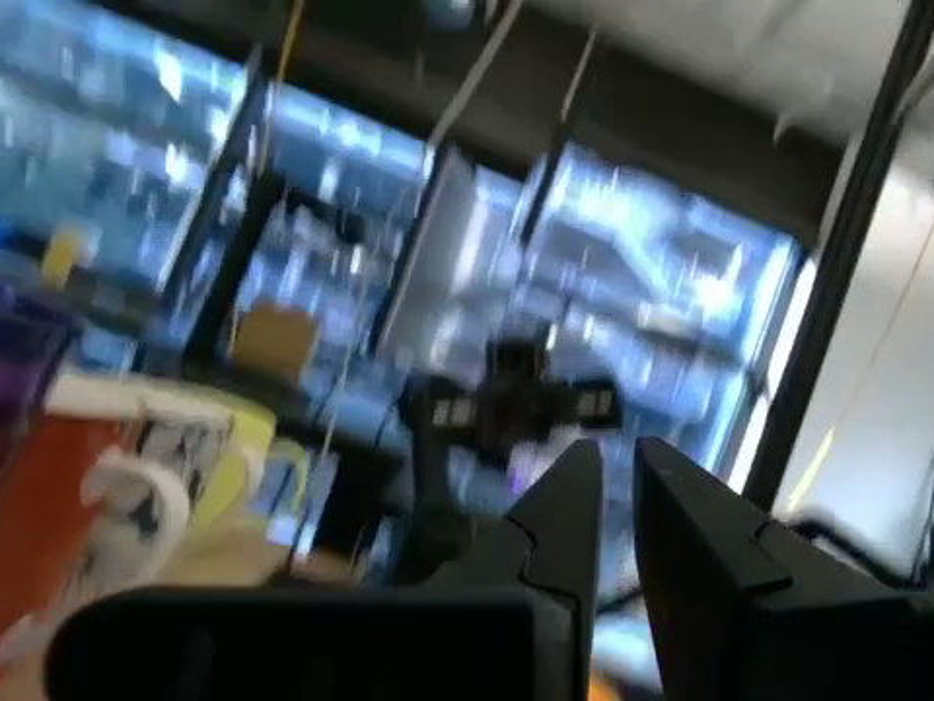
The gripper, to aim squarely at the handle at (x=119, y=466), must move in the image down.
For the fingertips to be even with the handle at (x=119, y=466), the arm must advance 5.0 in.
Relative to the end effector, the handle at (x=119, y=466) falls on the left.
